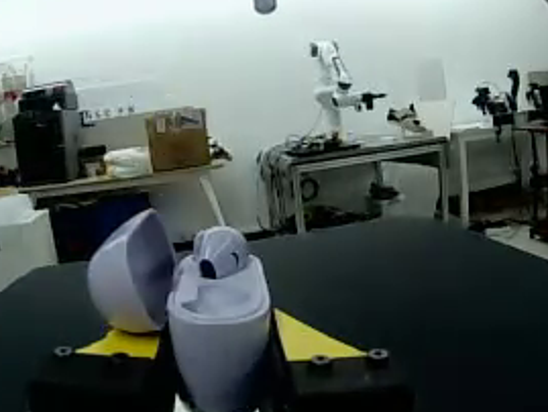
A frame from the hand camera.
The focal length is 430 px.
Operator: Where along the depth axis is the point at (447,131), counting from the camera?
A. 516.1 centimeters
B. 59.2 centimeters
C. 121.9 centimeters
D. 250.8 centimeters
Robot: D
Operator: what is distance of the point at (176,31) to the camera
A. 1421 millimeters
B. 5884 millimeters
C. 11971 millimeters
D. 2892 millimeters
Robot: D
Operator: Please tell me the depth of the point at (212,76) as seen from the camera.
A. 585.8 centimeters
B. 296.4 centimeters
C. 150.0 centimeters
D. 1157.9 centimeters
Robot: B
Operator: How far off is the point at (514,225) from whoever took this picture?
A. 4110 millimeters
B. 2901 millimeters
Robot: B
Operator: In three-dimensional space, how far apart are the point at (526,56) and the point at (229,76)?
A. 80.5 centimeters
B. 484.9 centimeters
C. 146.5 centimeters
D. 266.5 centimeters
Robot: D
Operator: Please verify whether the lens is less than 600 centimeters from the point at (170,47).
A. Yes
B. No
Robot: A
